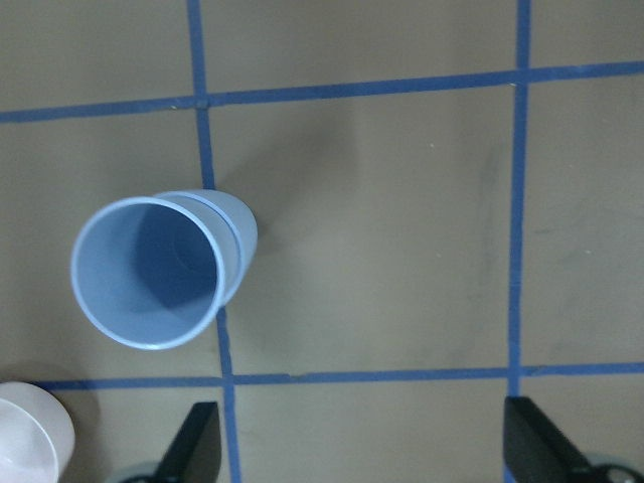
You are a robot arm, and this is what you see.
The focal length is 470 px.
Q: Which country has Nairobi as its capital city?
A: Nairobi is the capital city of Kenya.
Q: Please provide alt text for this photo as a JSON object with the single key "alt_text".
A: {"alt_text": "A light blue cup on a greyish-brown surface marked with a grid of blue lines, with part of a white object at the lower left."}
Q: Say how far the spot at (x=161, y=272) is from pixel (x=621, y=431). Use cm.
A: About 40.2 centimetres, straight-line.
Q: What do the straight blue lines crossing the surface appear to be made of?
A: Adhesive tape
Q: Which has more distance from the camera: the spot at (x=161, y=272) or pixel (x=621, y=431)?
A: Pixel (x=621, y=431), I'd say.
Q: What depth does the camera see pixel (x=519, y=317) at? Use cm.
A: Around 38.1 centimetres.
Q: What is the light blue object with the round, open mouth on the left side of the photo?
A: A cup
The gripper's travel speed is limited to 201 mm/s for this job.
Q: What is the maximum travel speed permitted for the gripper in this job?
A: 201 mm/s
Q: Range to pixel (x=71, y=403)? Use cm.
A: Its depth is about 42.4 centimetres.
